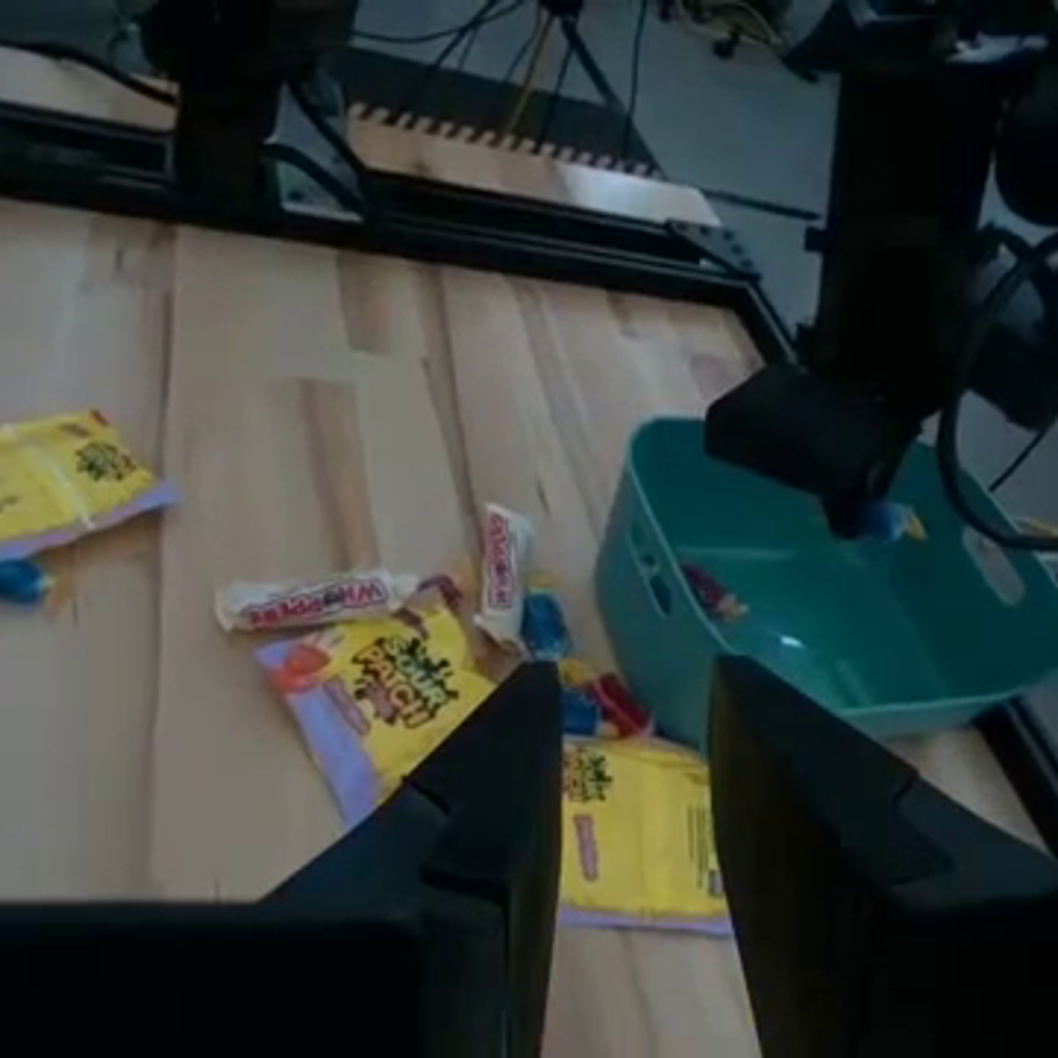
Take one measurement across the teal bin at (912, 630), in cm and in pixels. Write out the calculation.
Physical size ≈ 21.7 cm
Opposite edges: (598, 584), (1056, 584)
Size in pixels = 1056 - 598 = 458 px
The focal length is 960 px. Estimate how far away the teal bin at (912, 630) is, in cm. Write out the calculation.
Depth = focal length * physical size / size in pixels = 960 * 21.7 / 458 = 45.5 cm
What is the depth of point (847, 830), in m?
0.066
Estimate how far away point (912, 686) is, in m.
0.477
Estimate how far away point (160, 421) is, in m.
0.446
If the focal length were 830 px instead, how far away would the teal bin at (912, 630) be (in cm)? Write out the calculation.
Depth = focal length * physical size / size in pixels = 830 * 21.7 / 458 = 39.3 cm
